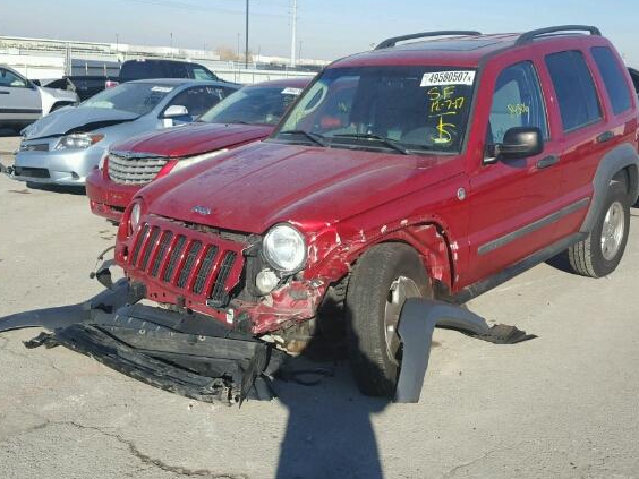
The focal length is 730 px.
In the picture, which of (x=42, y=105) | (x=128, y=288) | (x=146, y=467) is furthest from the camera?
(x=42, y=105)

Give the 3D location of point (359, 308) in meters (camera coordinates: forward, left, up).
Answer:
(3.76, -0.21, -0.35)

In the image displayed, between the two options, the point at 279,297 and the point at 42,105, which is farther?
the point at 42,105

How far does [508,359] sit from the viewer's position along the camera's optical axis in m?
4.69

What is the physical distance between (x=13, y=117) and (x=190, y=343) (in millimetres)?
15833

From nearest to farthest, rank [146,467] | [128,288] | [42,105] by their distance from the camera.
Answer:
1. [146,467]
2. [128,288]
3. [42,105]

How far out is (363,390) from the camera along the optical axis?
396 centimetres

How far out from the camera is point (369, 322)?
3.76 meters

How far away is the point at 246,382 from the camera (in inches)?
141

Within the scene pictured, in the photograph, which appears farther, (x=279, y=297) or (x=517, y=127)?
(x=517, y=127)

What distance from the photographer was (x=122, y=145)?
7833mm

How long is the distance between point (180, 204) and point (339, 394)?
4.65 feet

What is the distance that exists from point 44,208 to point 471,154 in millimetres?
6471

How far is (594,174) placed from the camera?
19.0 ft

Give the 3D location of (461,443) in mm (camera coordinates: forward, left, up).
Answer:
(3623, -707, -1014)

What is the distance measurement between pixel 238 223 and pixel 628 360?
2.70 meters

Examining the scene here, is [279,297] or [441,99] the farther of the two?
[441,99]

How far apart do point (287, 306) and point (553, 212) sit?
2.55 m

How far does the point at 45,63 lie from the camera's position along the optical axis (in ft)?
111

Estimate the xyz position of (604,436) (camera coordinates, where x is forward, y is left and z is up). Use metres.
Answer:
(3.68, -1.45, -1.00)

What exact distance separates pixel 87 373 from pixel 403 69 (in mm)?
2863

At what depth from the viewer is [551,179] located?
523 centimetres

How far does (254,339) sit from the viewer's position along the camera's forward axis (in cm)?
384
